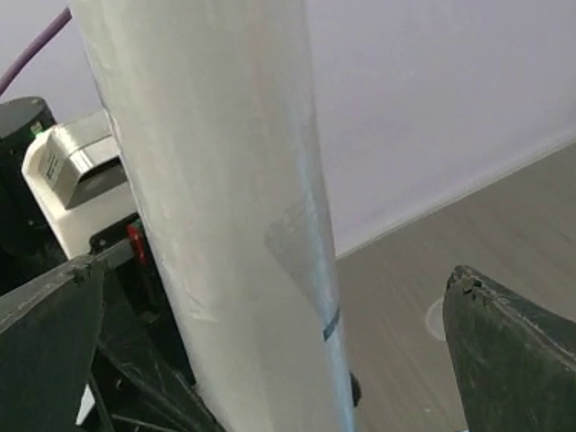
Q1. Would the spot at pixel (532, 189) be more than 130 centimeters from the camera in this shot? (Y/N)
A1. N

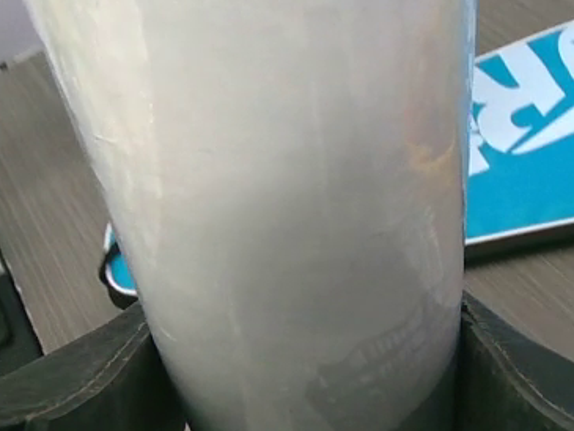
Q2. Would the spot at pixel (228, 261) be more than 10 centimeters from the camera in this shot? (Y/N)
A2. N

